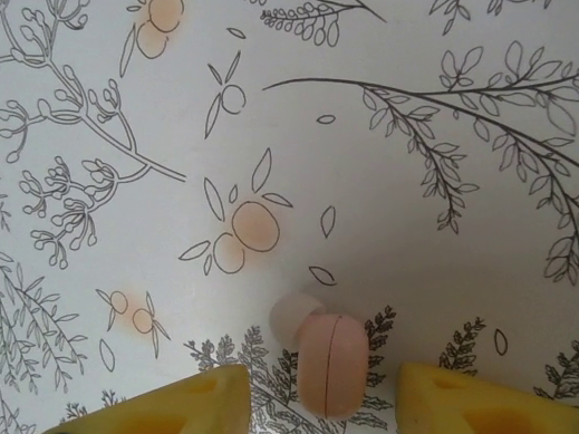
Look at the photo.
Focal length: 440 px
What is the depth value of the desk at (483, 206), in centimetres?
8.3cm.
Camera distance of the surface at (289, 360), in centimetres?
10.3cm.
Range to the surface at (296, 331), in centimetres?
9.9cm.
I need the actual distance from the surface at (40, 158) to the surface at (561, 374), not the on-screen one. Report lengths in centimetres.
14.2cm.
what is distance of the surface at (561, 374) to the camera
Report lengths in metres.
0.080m.
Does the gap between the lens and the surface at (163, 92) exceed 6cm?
Yes.
